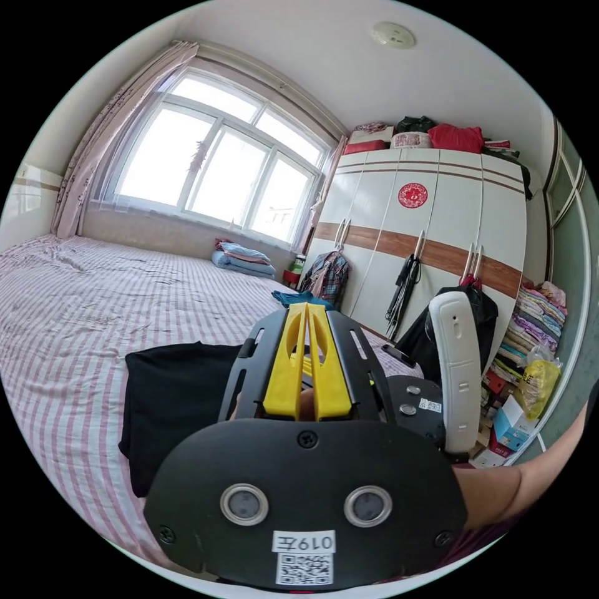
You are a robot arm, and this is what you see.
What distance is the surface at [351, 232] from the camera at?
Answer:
94.7 in
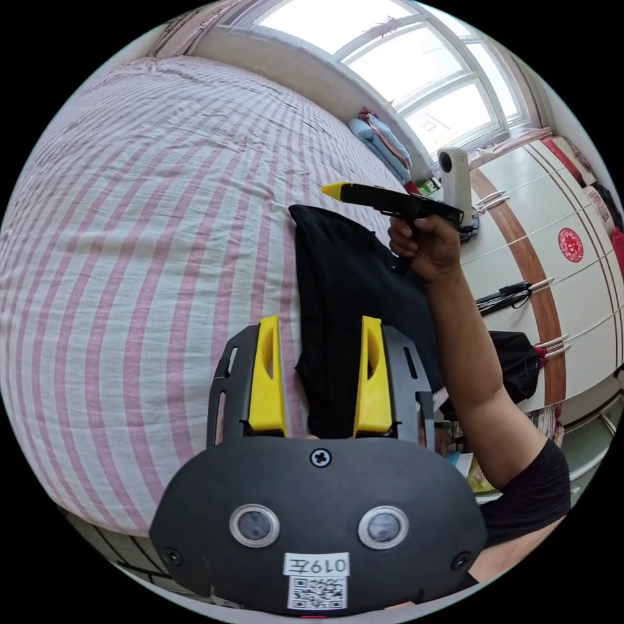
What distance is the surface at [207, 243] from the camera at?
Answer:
8.2 in
